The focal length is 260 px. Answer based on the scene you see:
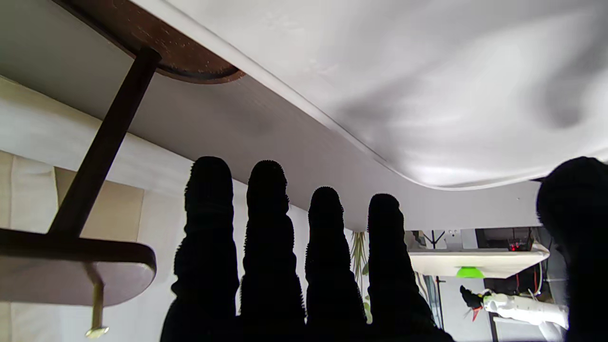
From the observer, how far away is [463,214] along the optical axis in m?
0.552

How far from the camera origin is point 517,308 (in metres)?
1.515

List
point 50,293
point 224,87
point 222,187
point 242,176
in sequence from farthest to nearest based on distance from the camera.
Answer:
point 242,176, point 224,87, point 50,293, point 222,187

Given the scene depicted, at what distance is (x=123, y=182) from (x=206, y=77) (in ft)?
0.700

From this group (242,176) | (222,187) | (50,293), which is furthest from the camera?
(242,176)

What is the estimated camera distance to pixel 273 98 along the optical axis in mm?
248

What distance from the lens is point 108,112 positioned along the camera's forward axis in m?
0.176

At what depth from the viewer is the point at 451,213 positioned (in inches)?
21.38

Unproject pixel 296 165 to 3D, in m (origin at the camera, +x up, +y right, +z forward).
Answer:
(0.004, -0.020, 0.381)

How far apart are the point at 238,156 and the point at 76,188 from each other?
0.715 feet

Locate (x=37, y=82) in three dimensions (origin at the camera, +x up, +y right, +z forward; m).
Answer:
(0.088, -0.280, 0.261)

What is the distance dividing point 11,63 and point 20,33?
6.2 centimetres

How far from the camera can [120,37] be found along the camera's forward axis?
0.192m

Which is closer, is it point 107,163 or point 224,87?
point 107,163

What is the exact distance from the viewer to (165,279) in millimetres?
353

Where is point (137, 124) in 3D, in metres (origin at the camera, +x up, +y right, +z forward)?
(0.055, -0.216, 0.323)

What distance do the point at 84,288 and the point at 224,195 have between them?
0.124 meters

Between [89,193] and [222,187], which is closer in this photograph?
[222,187]

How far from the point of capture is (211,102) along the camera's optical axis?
263 mm

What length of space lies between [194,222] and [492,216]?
627 mm

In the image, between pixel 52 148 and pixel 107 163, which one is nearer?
pixel 107 163

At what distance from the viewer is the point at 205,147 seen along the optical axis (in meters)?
0.356

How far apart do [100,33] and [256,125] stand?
0.493ft
